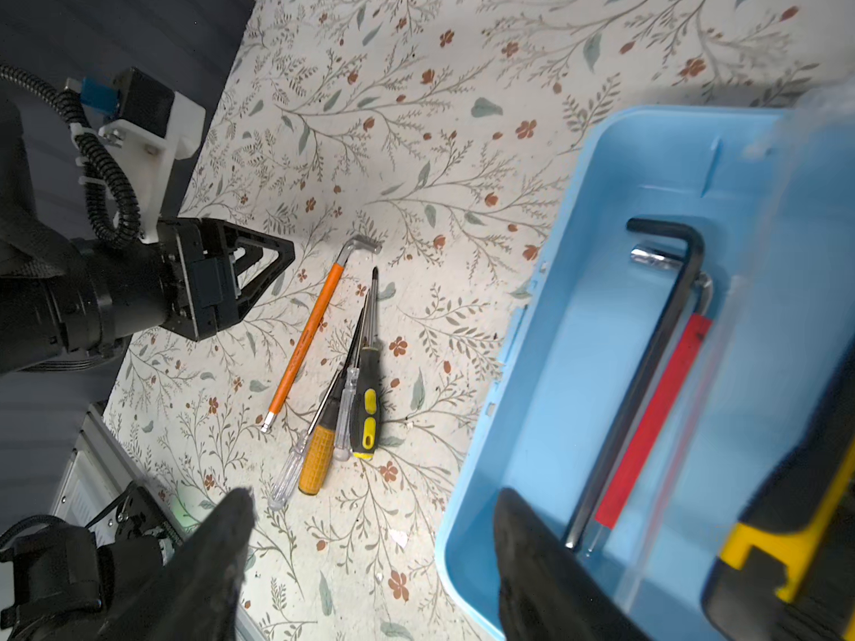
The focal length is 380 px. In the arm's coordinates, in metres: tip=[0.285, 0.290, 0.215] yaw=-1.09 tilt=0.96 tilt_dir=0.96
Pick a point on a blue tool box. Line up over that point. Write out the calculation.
Blue tool box: at (823, 161)
Going straight down, the gripper lands at: (533, 465)
Error right in the image ≈ 0.157 m
Error up in the image ≈ 0.129 m
Image right, in the arm's axes = (cos(yaw), sin(yaw)) = (cos(-1.09), sin(-1.09)) = (0.462, -0.887)
Image up, in the arm's axes = (-sin(yaw), cos(yaw)) = (0.887, 0.462)
Move = error right * image right + error up * image up = 0.157 * (0.462, -0.887) + 0.129 * (0.887, 0.462) = (0.187, -0.080) m
Target = tip + move = (0.285, 0.290) + (0.187, -0.080) = (0.472, 0.210) m
Length of the move = sqrt(0.187^2 + (-0.080)^2) = 0.203 m
Already lined up (within 0.02 m)? 0.203 >= 0.02, so no
